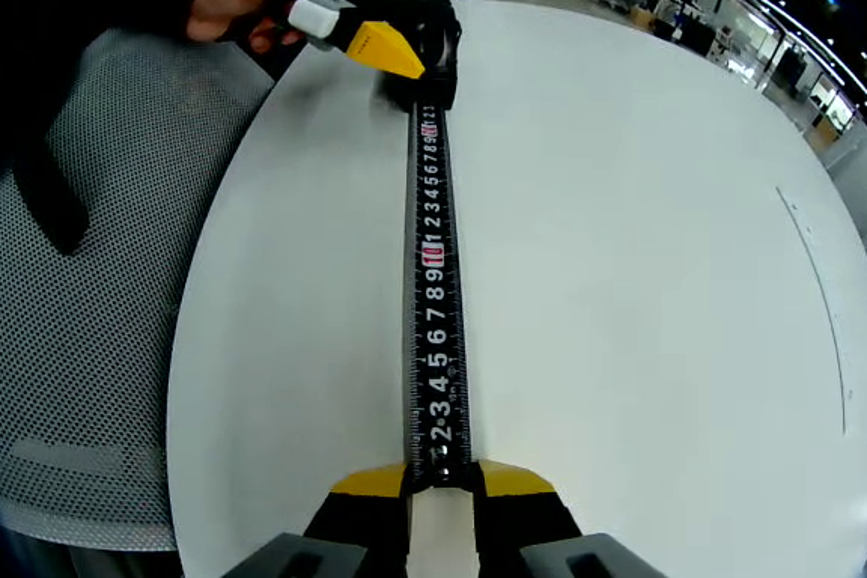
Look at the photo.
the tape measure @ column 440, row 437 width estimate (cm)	2.2
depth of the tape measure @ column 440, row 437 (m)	0.112
